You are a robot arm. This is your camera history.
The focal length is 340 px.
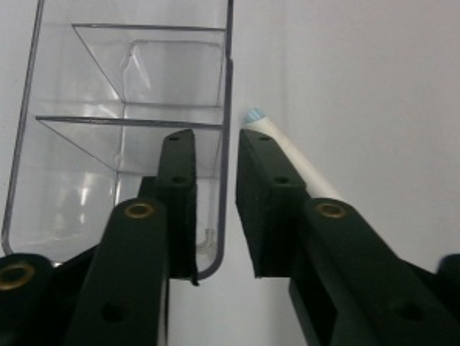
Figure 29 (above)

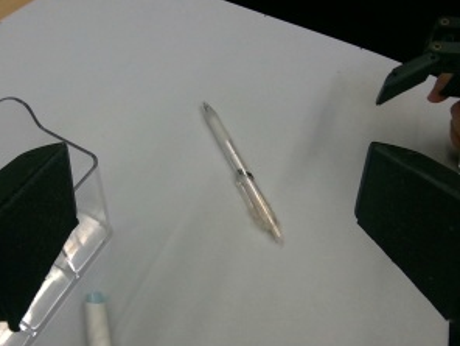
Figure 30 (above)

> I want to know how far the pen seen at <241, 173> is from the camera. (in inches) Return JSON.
{"estimate_in": 11.4}
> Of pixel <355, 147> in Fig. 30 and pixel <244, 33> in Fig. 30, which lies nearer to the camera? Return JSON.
{"estimate": "pixel <355, 147> in Fig. 30"}
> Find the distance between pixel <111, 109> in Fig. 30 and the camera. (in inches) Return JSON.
{"estimate_in": 12.3}
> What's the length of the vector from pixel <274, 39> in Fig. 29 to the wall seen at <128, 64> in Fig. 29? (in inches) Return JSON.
{"estimate_in": 3.6}
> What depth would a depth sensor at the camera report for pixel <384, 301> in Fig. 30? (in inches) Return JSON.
{"estimate_in": 10.0}
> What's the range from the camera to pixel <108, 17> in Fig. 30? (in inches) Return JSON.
{"estimate_in": 15.4}
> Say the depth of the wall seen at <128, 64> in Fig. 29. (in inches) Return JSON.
{"estimate_in": 8.1}
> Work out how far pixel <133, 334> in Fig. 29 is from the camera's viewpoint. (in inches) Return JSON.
{"estimate_in": 1.8}
